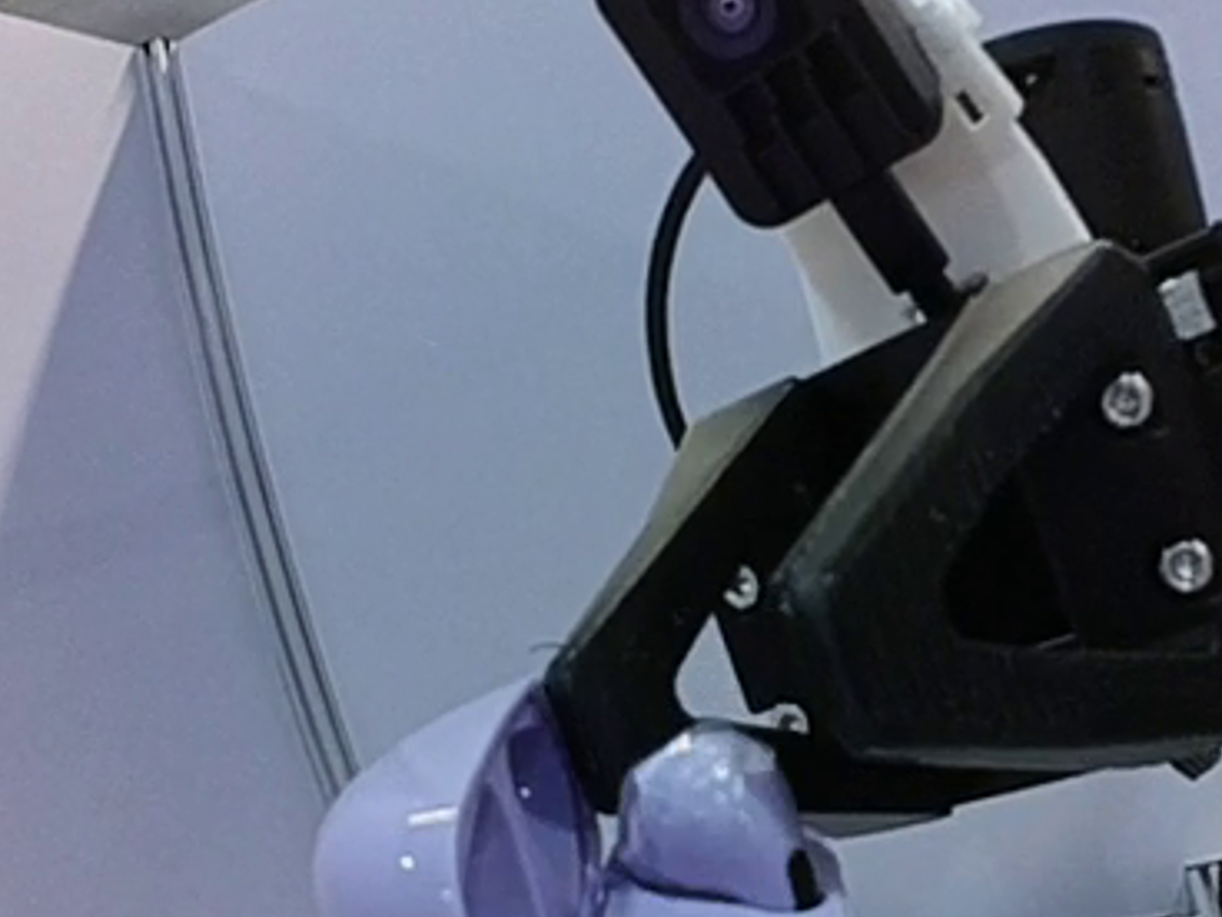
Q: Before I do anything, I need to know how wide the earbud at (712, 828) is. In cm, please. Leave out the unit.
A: 1.5
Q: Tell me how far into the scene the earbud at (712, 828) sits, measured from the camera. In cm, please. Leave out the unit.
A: 8.7
